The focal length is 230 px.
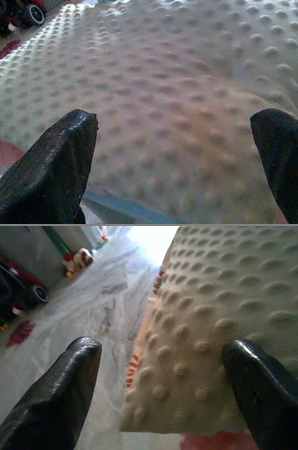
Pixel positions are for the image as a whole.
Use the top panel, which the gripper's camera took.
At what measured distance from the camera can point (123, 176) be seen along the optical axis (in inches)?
6.15

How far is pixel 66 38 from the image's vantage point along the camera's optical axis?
294mm

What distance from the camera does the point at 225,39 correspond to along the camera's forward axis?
0.20 metres

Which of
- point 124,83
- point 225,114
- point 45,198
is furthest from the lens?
point 124,83

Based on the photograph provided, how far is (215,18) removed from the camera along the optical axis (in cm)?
21.4

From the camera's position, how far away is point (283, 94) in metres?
0.16

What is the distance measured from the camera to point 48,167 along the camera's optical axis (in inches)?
2.53

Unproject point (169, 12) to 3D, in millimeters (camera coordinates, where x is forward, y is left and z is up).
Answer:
(244, -22, 105)

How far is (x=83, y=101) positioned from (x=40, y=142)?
134mm

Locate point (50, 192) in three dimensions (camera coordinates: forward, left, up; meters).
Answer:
(0.064, 0.026, -0.021)

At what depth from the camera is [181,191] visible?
0.14 metres

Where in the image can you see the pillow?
(169, 82)

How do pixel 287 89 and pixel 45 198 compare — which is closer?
pixel 45 198

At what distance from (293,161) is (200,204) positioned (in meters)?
0.07

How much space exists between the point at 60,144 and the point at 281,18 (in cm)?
21.2

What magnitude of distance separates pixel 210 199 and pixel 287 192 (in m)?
0.06

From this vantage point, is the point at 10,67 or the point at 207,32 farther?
the point at 10,67

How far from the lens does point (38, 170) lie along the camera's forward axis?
0.06m
